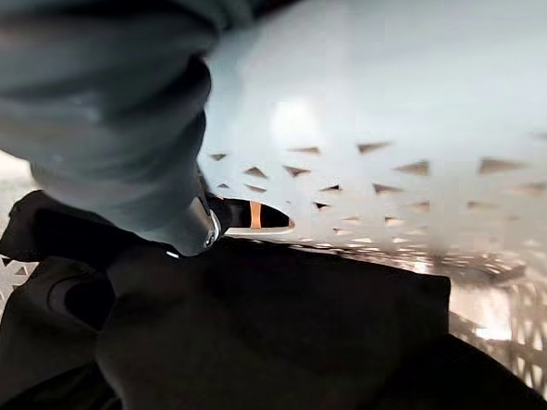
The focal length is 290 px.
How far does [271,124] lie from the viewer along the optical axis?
0.214ft

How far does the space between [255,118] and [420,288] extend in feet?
0.484

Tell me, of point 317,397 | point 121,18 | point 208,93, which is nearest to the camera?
point 121,18

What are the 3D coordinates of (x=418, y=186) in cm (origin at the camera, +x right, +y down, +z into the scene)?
(3.5, -0.4, 7.4)

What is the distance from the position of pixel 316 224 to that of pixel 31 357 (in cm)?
17.3

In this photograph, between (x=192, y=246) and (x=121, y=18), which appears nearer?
(x=121, y=18)

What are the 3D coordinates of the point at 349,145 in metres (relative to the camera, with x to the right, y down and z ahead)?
(0.016, -0.013, 0.066)

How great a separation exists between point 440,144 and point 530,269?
0.116m

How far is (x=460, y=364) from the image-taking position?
15.1cm

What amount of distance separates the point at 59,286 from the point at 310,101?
0.558 feet

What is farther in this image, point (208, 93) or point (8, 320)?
point (8, 320)

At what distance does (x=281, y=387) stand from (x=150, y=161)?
0.399 ft

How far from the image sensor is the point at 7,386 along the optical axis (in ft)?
0.467

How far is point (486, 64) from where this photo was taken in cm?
4.4

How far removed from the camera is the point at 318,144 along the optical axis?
68mm

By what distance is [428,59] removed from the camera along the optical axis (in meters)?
0.045

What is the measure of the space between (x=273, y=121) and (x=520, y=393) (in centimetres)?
17.1

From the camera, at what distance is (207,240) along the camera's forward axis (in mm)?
106

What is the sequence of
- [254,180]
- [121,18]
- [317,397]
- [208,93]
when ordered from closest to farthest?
[121,18]
[208,93]
[254,180]
[317,397]

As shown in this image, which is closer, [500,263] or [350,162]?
[350,162]

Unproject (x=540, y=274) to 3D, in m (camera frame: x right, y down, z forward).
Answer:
(0.113, 0.030, 0.130)

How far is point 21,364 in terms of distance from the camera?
0.482ft

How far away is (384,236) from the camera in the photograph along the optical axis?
0.115 meters
